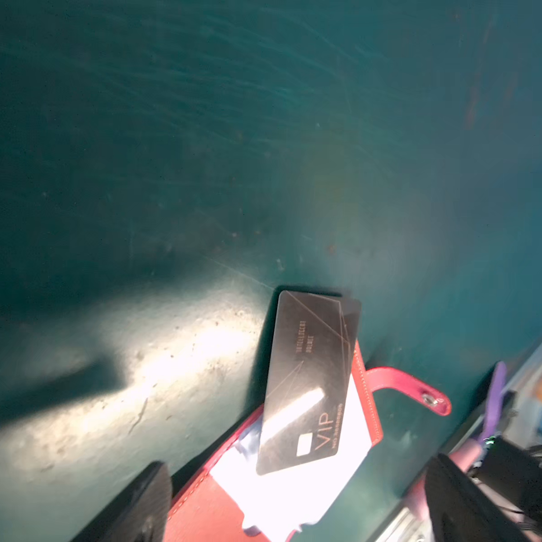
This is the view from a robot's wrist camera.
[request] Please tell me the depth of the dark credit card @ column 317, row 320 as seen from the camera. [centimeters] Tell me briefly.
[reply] The dark credit card @ column 317, row 320 sits 15.2 centimeters from the camera.
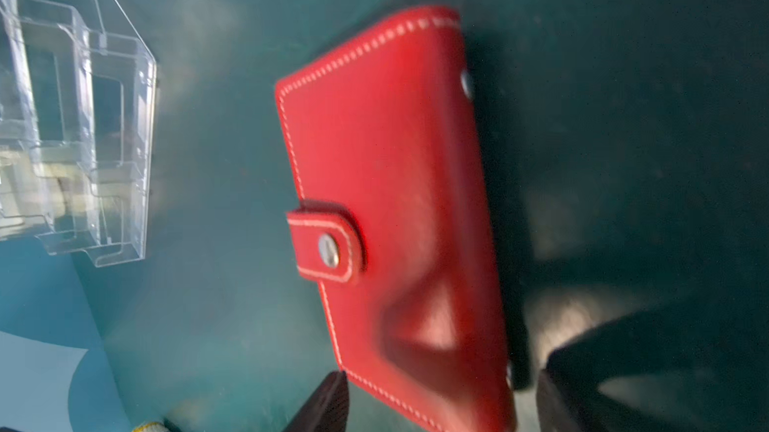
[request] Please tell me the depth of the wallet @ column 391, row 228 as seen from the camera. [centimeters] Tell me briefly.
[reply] The wallet @ column 391, row 228 sits 9.0 centimeters from the camera.
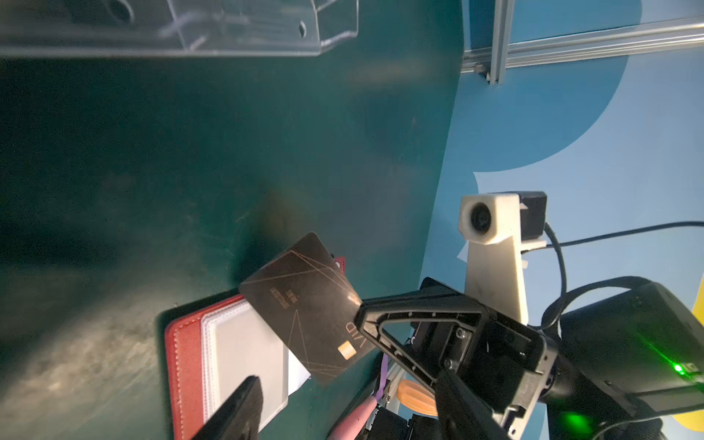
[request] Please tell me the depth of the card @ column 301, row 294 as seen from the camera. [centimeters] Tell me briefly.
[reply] The card @ column 301, row 294 sits 14.3 centimeters from the camera.
